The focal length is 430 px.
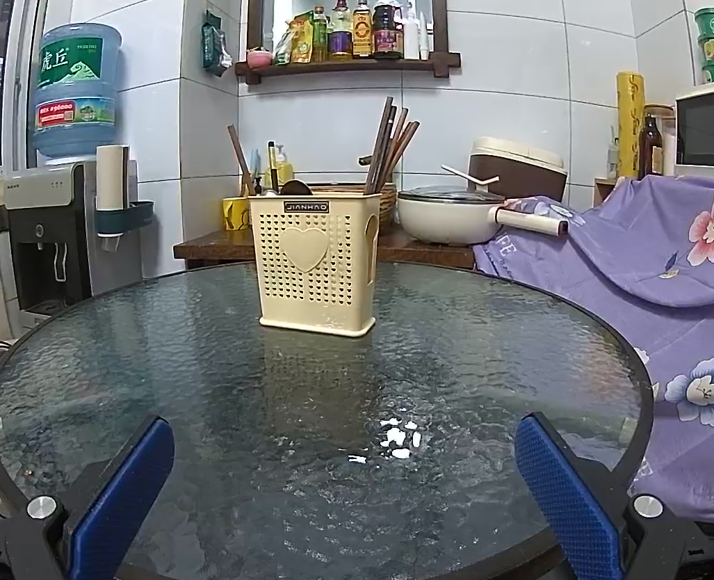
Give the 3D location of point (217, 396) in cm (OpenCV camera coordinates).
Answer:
(-12.0, 9.2, 34.9)

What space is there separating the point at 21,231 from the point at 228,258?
63.1 cm

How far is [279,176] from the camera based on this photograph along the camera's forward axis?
1.407 m

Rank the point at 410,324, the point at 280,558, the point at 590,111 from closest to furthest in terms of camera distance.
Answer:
1. the point at 280,558
2. the point at 410,324
3. the point at 590,111

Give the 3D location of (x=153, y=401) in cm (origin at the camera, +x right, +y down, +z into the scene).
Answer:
(-17.6, 9.7, 33.2)

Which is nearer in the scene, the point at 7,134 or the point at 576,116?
the point at 7,134

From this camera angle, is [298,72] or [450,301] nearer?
[450,301]

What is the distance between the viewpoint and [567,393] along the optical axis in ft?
1.151

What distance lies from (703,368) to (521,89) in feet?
3.669

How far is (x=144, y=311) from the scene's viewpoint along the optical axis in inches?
22.16

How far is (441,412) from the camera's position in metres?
0.334

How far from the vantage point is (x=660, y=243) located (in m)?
0.804

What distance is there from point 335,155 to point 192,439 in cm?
129.5

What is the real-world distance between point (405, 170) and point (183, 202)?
738 millimetres

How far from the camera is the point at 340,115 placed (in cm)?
140.2

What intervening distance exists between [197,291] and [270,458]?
0.456 meters

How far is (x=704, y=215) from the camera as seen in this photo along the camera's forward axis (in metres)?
0.671

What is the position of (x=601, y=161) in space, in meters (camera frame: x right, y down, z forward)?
(0.875, -0.456, 1.299)

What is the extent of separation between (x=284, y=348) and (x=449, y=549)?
29.9 cm

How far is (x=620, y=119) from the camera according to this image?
1121 millimetres

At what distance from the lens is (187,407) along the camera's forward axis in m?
0.330

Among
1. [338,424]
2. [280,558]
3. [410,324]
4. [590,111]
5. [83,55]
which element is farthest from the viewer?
[590,111]

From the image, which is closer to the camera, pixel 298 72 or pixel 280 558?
pixel 280 558
